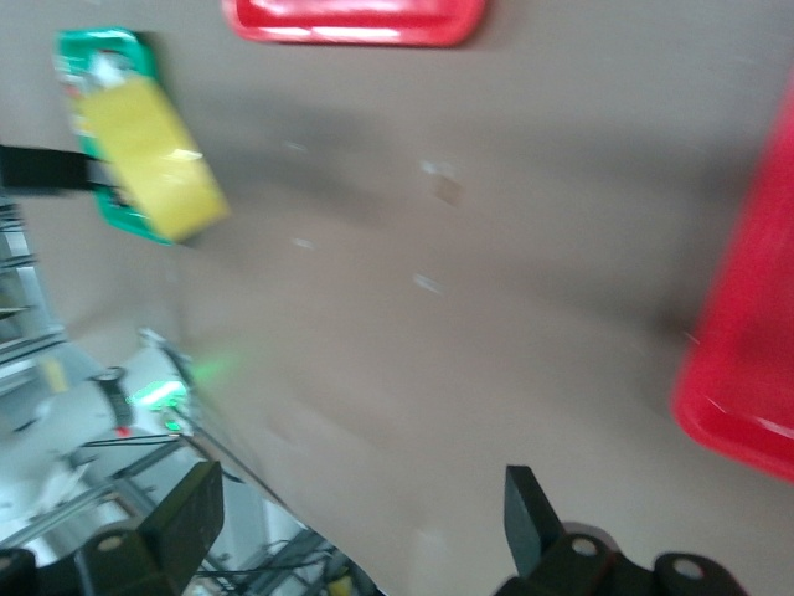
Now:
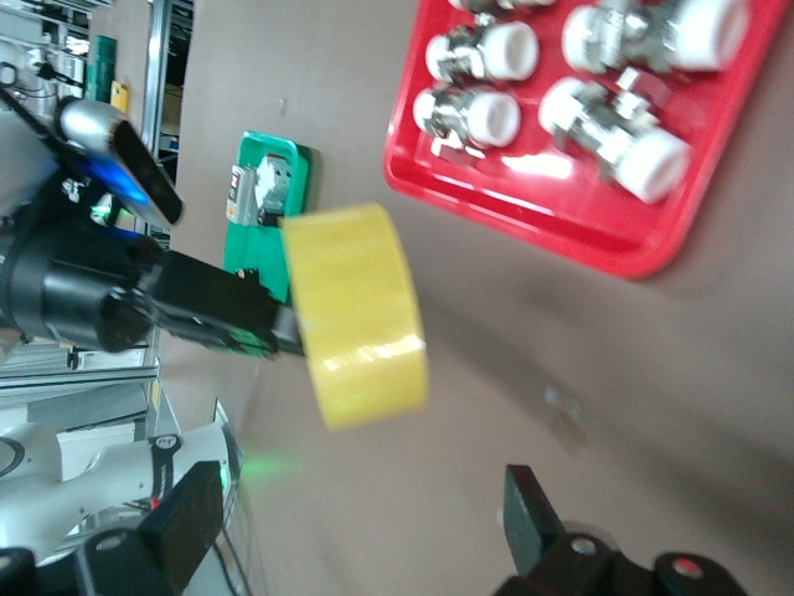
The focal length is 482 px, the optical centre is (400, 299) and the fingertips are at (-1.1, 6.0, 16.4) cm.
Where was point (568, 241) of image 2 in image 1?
[400, 27]
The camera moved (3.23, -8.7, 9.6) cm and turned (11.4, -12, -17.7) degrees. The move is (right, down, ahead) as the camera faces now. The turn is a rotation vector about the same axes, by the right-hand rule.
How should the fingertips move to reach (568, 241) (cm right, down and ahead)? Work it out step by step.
Match in image 1: (400, 27)
Lens distortion: small
Corrected for the turn = (400, 27) rotated by (-11.4, 12, 17.7) degrees = (562, 160)
Shift in y = 160 - 241 = -81 px
Pixels from centre = 160 - 299 = -139 px
Depth = (focal length · move down - pixels from centre · move ahead) / shift = (482 · (-8.7) - (-139) · 9.6) / (-81) = (-4193.4 - (-1334.4)) / (-81) = -2859 / (-81) = 35.3 cm
Right of the camera = (x - centre x) · depth / focal length = (568 - 400) · 35.3 / 482 = 12.3 cm
Down from the camera = (y - centre y) · depth / focal length = (241 - 299) · 35.3 / 482 = -4.2 cm
From the fingertips = (right, down, depth) - fingertips = (12.3, -4.2, 35.3) - (-1.1, 6.0, 16.4) = (13.4, -10.2, 18.9) cm
Between the fingers? no
